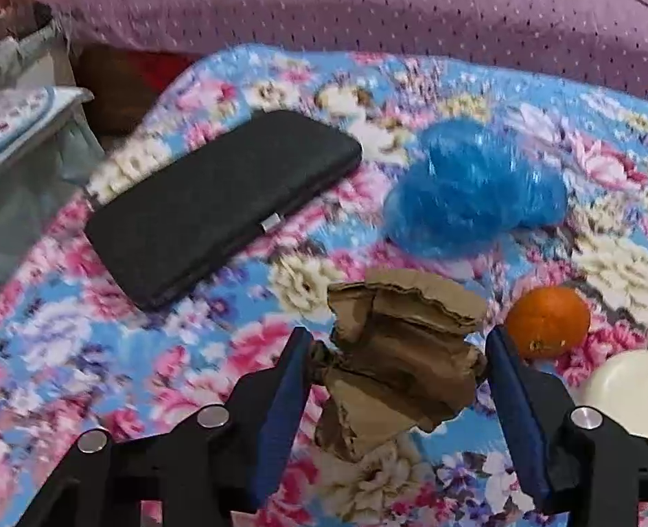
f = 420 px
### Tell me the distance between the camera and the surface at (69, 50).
39.4 inches

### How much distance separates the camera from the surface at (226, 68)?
13.7 inches

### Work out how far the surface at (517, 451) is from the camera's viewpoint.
3.1 inches

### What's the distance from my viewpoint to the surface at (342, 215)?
8.4 inches

